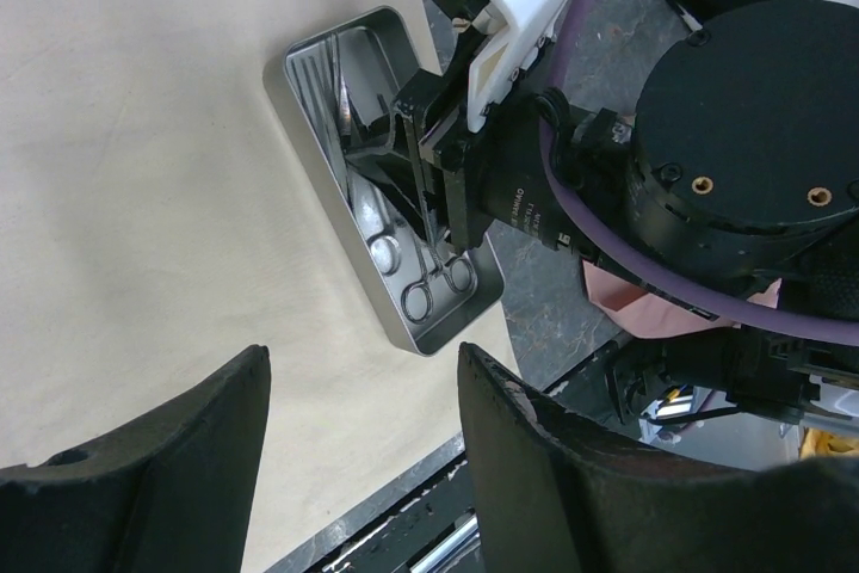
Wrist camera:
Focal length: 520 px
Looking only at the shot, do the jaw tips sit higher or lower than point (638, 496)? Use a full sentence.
In the shot, the jaw tips appear higher than point (638, 496).
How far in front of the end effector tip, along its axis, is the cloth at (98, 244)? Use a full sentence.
Along where the gripper points, the separation between its tips and the cloth at (98, 244) is 9.4 cm.
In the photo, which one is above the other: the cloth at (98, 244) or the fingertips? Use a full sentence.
The cloth at (98, 244) appears above the fingertips in the photo.
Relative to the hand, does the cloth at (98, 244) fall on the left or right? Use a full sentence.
Compared with the jaws, the cloth at (98, 244) is off to the left.
